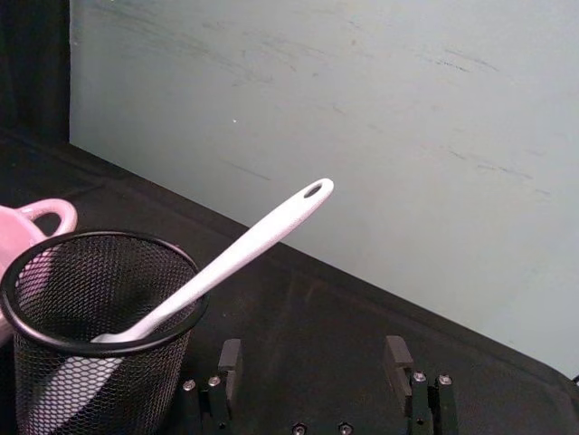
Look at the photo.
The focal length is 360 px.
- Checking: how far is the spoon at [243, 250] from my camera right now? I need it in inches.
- 7 in
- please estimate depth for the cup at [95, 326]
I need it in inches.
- 9 in
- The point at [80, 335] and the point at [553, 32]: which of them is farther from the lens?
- The point at [553, 32]
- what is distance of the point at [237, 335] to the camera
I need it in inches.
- 12 in
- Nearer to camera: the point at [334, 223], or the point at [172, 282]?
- The point at [172, 282]
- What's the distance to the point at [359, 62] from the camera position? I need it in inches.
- 25 in
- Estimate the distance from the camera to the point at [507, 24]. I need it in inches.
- 22 in
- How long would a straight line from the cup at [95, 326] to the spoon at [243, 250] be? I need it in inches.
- 5 in
